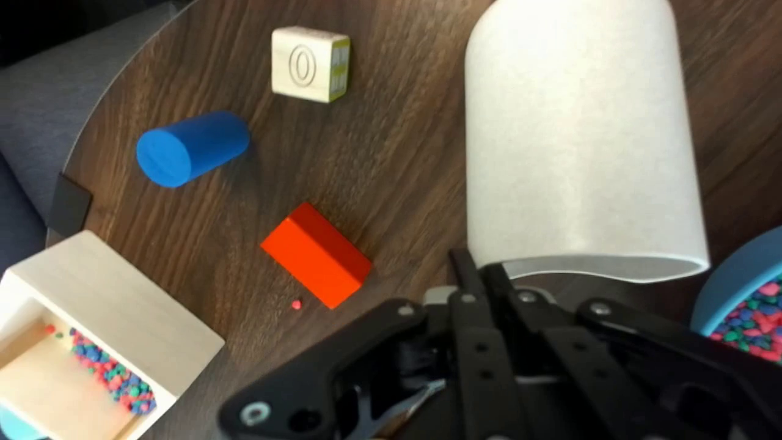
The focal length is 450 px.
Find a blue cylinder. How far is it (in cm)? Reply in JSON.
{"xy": [183, 148], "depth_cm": 21.7}
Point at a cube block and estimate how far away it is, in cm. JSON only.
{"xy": [310, 52], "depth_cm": 21.6}
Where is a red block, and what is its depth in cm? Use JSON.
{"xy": [308, 246], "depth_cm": 26.3}
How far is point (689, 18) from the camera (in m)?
0.202
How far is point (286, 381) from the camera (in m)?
0.094
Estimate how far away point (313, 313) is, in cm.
32.3
